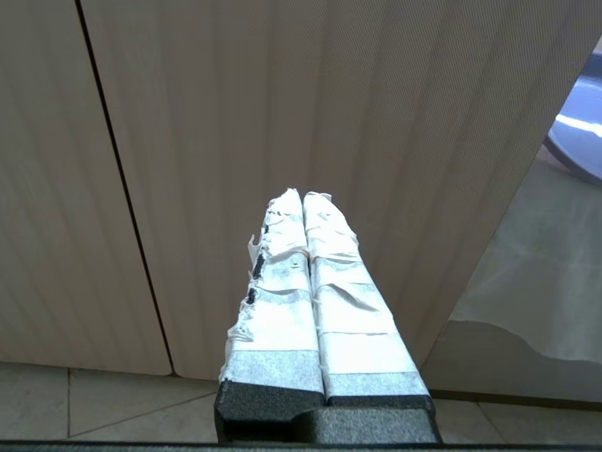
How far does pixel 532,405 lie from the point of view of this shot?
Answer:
It's about 78.9 cm away.
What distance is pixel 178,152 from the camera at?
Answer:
The camera is 39.1 cm from pixel 178,152.
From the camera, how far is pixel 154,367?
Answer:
Looks like 66.7 cm.
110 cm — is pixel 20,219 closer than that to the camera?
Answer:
yes
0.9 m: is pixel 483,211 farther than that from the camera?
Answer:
no
